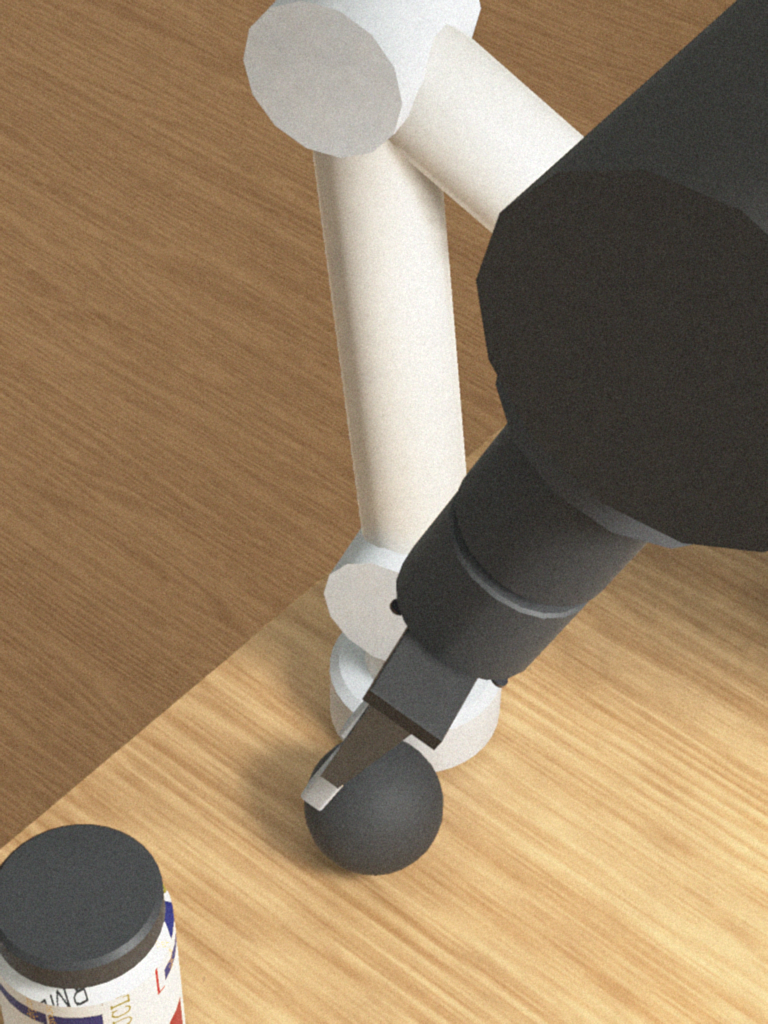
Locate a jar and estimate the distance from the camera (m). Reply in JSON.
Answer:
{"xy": [87, 932], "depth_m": 0.695}

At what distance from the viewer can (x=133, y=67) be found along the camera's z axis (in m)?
2.435

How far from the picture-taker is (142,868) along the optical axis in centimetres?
71.3

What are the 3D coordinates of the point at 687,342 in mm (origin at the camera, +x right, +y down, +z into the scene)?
(64, -36, 445)

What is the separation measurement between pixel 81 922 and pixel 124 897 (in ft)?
0.055

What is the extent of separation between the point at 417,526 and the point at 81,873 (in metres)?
0.192

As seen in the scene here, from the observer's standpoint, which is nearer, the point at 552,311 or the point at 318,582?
the point at 552,311

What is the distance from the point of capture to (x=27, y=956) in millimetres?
689

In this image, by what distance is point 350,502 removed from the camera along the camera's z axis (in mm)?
1945

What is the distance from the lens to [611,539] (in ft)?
1.748

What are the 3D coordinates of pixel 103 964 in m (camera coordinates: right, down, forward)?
(-0.092, 0.148, 0.689)

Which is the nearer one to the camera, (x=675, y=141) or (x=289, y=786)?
(x=675, y=141)

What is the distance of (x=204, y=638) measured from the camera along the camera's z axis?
5.992 feet

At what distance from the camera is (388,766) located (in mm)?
832

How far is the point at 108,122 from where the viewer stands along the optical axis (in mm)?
2358

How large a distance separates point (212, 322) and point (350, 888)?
1318mm

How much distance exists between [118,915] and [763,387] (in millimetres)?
349

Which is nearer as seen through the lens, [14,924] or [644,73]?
[14,924]
